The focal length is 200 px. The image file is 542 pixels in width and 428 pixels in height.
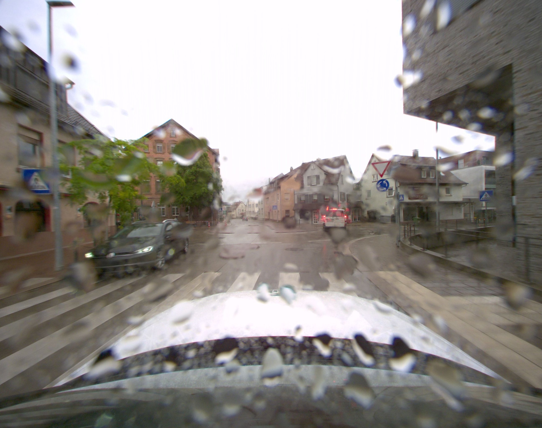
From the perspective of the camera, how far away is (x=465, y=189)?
111 ft

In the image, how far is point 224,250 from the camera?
831cm

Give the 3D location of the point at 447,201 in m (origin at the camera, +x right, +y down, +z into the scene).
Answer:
(24.32, -1.54, 28.61)

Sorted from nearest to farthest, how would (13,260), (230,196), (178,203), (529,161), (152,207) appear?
(529,161)
(13,260)
(178,203)
(152,207)
(230,196)

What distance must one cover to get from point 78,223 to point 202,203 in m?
20.0

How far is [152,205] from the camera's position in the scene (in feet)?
97.2

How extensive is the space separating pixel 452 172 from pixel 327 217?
2825 centimetres

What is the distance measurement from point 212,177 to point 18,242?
22850 mm

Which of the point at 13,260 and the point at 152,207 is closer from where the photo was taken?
the point at 13,260

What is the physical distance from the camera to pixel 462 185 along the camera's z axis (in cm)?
3419

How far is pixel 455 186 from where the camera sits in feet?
95.4

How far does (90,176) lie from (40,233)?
16.2 ft

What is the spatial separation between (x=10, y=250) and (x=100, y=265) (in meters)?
7.29

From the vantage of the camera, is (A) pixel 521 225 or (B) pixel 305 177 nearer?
(A) pixel 521 225

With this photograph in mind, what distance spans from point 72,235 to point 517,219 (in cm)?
1882

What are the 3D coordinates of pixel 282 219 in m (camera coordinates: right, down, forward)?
(1.41, 1.20, 38.51)

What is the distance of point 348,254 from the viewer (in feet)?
23.0

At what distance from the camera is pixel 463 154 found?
36.1 metres

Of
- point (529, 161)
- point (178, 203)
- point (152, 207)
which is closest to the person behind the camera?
point (529, 161)

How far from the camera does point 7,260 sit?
7.74 m

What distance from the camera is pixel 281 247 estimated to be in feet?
28.9

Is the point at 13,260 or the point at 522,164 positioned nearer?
the point at 522,164

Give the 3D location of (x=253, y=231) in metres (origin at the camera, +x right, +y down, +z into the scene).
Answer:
(-1.59, 1.43, 15.46)
